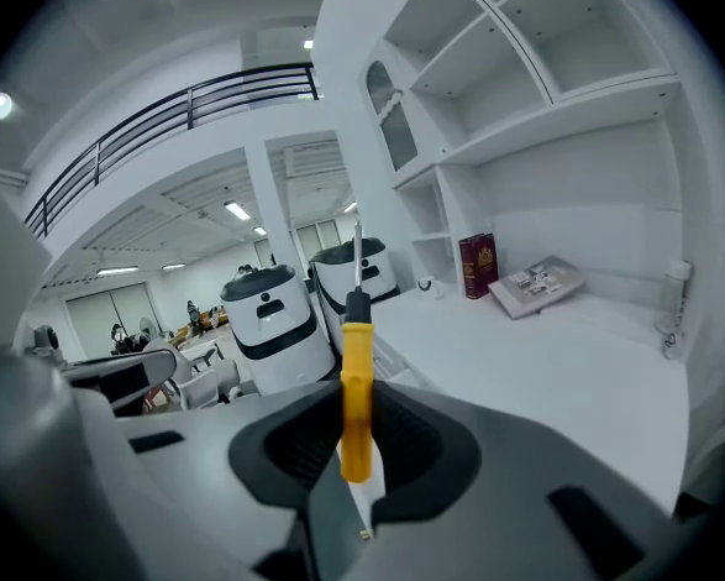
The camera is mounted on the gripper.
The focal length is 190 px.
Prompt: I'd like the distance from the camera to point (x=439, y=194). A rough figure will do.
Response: 0.88 m

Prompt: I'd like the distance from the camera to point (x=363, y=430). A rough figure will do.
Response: 0.10 m

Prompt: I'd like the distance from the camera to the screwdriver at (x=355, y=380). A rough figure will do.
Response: 0.10 m

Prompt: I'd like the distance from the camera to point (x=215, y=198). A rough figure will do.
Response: 2.64 m

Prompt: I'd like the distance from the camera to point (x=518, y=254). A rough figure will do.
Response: 0.63 m

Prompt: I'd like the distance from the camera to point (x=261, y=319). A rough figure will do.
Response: 1.05 m

